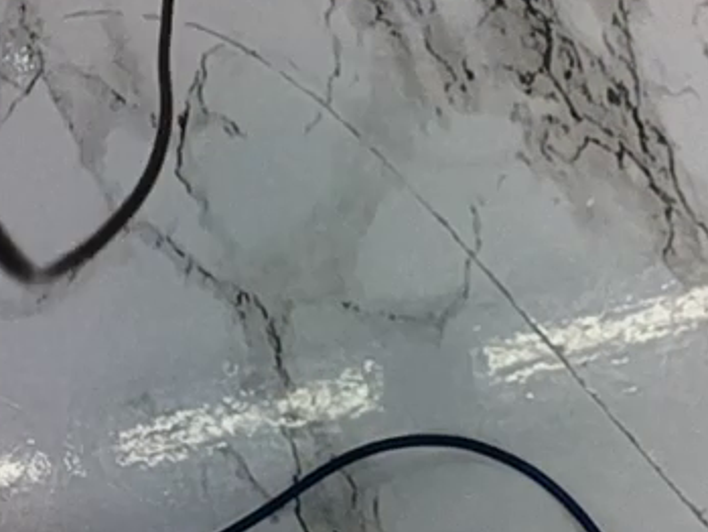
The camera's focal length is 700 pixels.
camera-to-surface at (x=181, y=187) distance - 12.8 cm
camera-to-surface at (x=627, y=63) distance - 12.3 cm
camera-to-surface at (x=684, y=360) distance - 11.2 cm
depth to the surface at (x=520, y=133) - 12.3 cm
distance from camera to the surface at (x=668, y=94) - 12.1 cm
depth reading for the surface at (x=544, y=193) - 12.0 cm
